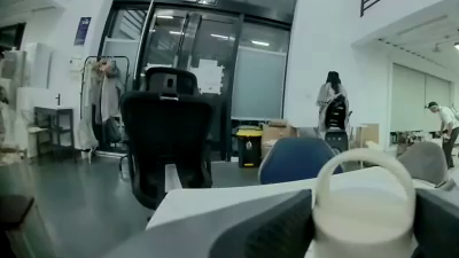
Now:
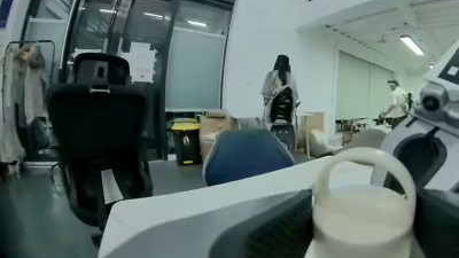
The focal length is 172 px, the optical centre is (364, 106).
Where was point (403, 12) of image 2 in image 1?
[455, 18]
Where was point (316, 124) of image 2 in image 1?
[370, 135]
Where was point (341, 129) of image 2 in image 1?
[396, 141]
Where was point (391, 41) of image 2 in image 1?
[446, 50]
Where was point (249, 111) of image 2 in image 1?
[308, 121]
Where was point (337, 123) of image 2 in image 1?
[392, 135]
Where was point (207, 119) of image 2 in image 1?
[269, 128]
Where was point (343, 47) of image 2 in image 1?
[397, 59]
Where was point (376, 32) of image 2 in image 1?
[430, 42]
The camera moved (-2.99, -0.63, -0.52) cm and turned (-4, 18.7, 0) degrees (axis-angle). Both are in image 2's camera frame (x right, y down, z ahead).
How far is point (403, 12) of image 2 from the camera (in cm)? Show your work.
Same point in image 1: (455, 18)
Lens distortion: too large to triangulate
Depth ≈ 238.9 cm
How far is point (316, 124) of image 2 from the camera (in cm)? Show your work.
Same point in image 1: (370, 135)
Lens distortion: small
Without the rotation = (370, 135) rotated by (4, -18.7, 0) degrees = (313, 124)
Shift in x = 313 - 316 = -3 px, too small to triangulate
Depth ≈ 350.6 cm
